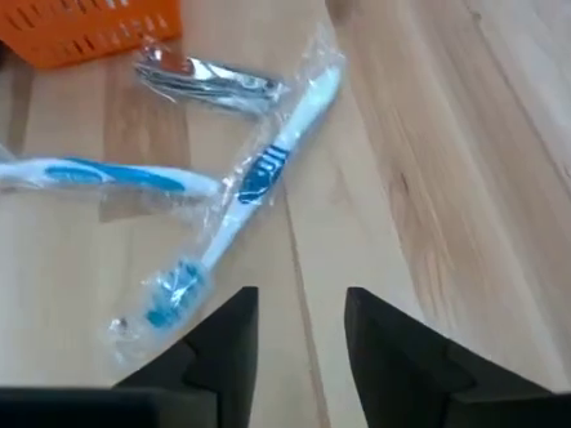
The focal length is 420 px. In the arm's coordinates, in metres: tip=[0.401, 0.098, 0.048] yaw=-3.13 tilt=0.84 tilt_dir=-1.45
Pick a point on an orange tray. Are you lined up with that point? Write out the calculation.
Orange tray: at (61, 31)
Where the gripper would land, going straight down: (308, 347)
Error right in the picture ≈ -0.117 m
Error up in the picture ≈ 0.154 m
Picture right, in the arm's axes = (cos(yaw), sin(yaw)) = (cos(-3.13), sin(-3.13)) = (-1.000, -0.012)
Picture up, in the arm's axes = (-sin(yaw), cos(yaw)) = (0.012, -1.000)
Move = error right × picture right + error up × picture up = -0.117 × (-1.000, -0.012) + 0.154 × (0.012, -1.000) = (0.119, -0.153) m
Goal = tip + move = (0.401, 0.098) + (0.119, -0.153) = (0.520, -0.055) m
Length of the move = √(0.119² + (-0.153)²) = 0.194 m
Lined up (within 0.02 m)? 0.194 ≥ 0.02, so no
